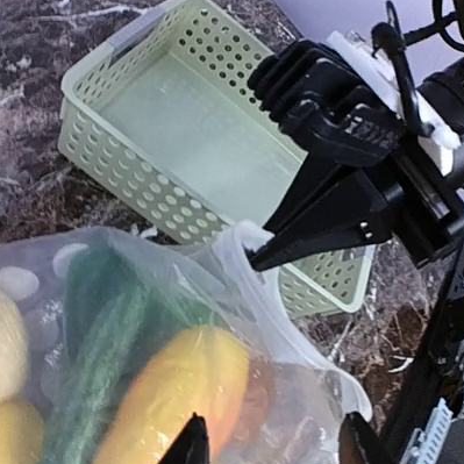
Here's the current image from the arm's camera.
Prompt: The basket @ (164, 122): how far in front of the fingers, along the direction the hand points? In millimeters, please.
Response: 321 millimeters.

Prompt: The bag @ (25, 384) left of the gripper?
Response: Yes.

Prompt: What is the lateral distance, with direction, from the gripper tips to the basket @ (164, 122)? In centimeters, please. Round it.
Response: 11 centimeters left.

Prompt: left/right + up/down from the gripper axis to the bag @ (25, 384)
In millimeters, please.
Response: 144 millimeters left, 78 millimeters down.

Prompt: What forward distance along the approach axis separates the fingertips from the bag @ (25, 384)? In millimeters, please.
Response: 72 millimeters.

